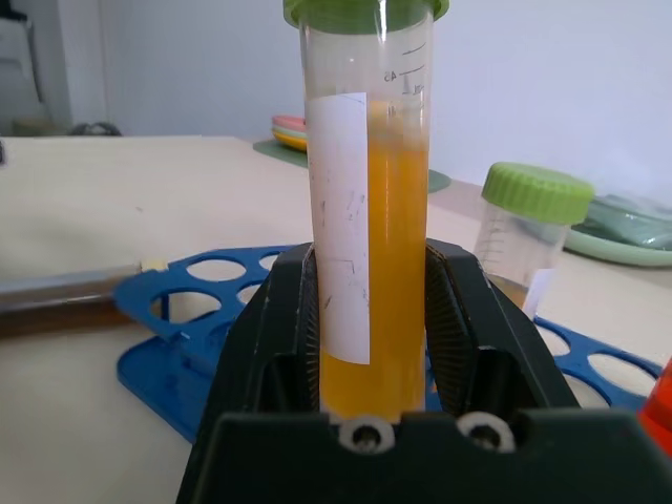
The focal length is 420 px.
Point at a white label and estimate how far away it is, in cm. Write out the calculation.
Pixel: (334, 118)
Endpoints: (336, 95), (344, 360)
Span in pixels = √((344 − 336)² + (360 − 95)²) = 265 px
Physical span ≈ 5.7 cm
Depth = focal length × physical span / span in pixels = 420 × 5.7 / 265 = 9.0 cm
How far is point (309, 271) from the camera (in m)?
0.089
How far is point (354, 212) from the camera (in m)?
0.086
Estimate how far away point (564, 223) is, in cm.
14.1
